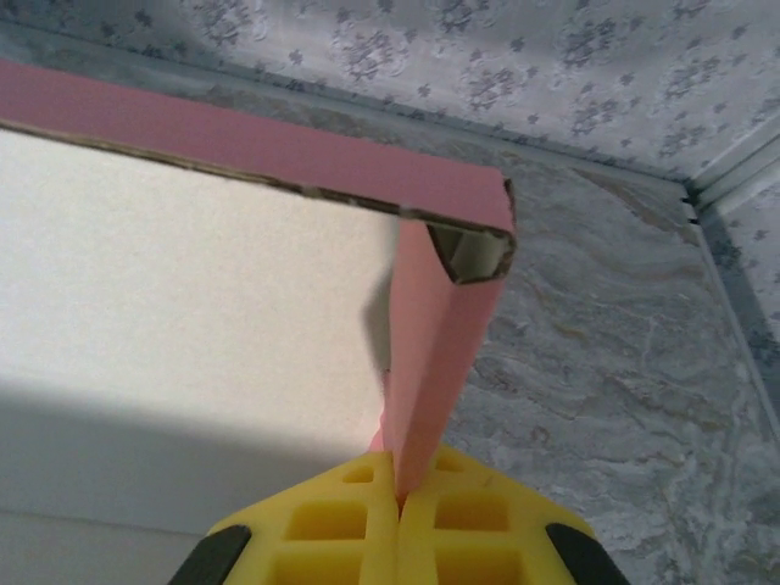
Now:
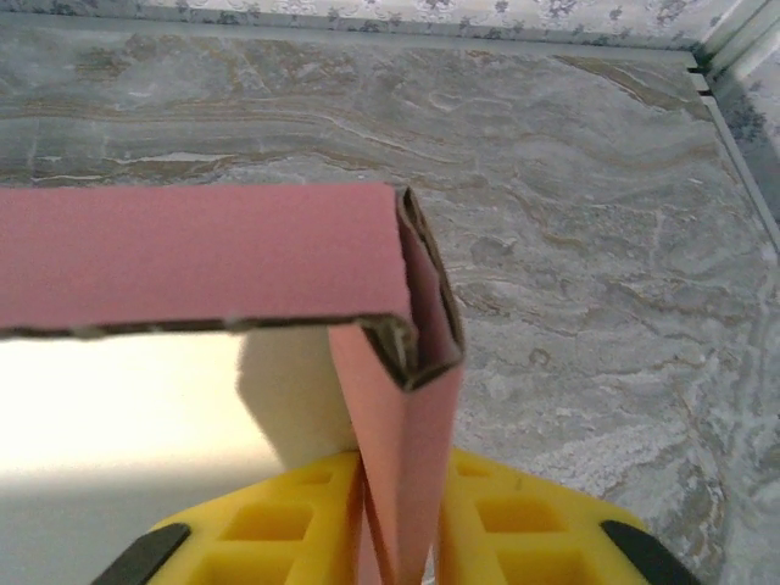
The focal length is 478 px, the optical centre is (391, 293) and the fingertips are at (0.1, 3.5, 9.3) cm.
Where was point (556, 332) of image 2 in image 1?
[556, 413]
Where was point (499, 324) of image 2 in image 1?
[507, 398]
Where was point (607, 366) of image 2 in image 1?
[599, 452]
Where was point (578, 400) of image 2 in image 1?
[571, 480]
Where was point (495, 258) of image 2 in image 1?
[508, 338]
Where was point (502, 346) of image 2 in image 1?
[508, 419]
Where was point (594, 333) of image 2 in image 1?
[589, 419]
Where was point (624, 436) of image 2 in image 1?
[610, 522]
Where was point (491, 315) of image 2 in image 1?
[501, 388]
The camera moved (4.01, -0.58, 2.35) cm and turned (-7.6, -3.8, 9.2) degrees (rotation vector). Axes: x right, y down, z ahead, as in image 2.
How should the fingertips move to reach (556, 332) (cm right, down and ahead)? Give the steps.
Same point in image 1: (556, 413)
Lens distortion: small
Without the rotation = (556, 413) rotated by (7.6, 3.8, -9.2) degrees = (601, 320)
Shift in x = 601 − 556 = 45 px
Pixels from centre = 601 − 391 = 210 px
Depth = (focal length × move right − pixels from centre × move ahead) / shift = (478 × 4.01 − 210 × 2.35) / 45 = (1916.78 − 493.5) / 45 = 1423.28 / 45 = 31.6 cm
Right of the camera = (x − centre x) × depth / focal length = (556 − 391) × 31.6 / 478 = 10.9 cm
Down from the camera = (y − centre y) × depth / focal length = (332 − 293) × 31.6 / 478 = 2.6 cm
Offset = (right, down, depth) − fingertips = (10.9, 2.6, 31.6) − (0.1, 3.5, 9.3) = (10.8, -0.9, 22.3) cm
Between the fingers? no
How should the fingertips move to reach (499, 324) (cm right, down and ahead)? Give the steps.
Same point in image 1: (507, 398)
Lens distortion: small
Without the rotation = (507, 398) rotated by (7.6, 3.8, -9.2) degrees = (549, 312)
Shift in x = 549 − 499 = 50 px
Pixels from centre = 549 − 391 = 158 px
Depth = (focal length × move right − pixels from centre × move ahead) / shift = (478 × 4.01 − 158 × 2.35) / 50 = (1916.78 − 371.3) / 50 = 1545.48 / 50 = 30.9 cm
Right of the camera = (x − centre x) × depth / focal length = (499 − 391) × 30.9 / 478 = 7.0 cm
Down from the camera = (y − centre y) × depth / focal length = (324 − 293) × 30.9 / 478 = 2.0 cm
Offset = (right, down, depth) − fingertips = (7.0, 2.0, 30.9) − (0.1, 3.5, 9.3) = (6.9, -1.5, 21.6) cm
Between the fingers? no
